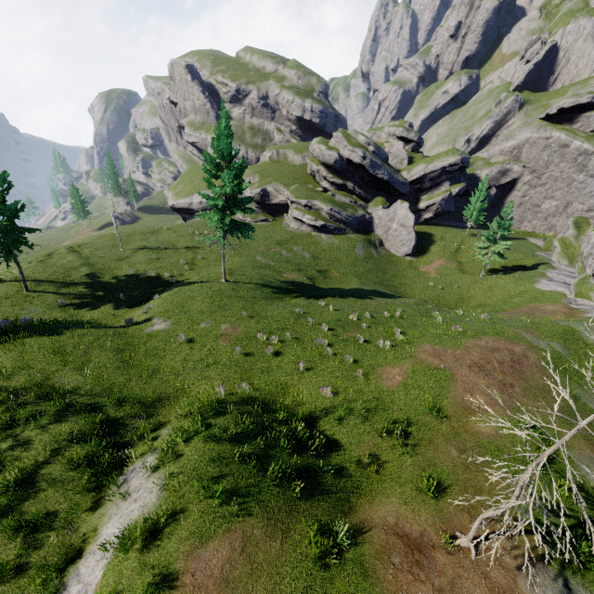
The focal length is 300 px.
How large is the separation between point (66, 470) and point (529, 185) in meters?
76.1

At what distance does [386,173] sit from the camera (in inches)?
2025

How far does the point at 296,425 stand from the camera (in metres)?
14.4

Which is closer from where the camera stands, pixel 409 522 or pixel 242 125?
pixel 409 522

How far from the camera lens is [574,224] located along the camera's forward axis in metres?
47.7

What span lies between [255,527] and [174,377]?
33.7ft

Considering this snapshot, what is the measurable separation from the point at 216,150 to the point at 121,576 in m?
25.5

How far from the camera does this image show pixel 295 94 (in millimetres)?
65688

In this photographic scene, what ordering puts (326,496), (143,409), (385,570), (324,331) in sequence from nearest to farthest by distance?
1. (385,570)
2. (326,496)
3. (143,409)
4. (324,331)

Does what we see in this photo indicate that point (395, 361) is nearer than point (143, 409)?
No

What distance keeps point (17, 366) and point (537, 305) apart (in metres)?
43.4

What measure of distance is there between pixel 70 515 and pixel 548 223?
245ft

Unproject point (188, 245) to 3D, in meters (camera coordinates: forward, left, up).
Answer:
(40.44, 14.72, 7.01)

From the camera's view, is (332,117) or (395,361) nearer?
(395,361)

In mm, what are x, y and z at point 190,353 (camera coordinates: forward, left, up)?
(19031, 6810, -3598)

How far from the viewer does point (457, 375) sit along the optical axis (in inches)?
687

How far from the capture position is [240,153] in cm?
6612

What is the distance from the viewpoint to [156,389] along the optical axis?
646 inches

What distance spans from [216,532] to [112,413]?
879 cm

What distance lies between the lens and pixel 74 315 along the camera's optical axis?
82.5ft

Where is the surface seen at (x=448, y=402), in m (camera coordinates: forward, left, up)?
(15.88, -8.12, -5.63)

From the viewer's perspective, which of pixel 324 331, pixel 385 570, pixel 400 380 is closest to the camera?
pixel 385 570

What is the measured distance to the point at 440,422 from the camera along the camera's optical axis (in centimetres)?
1493
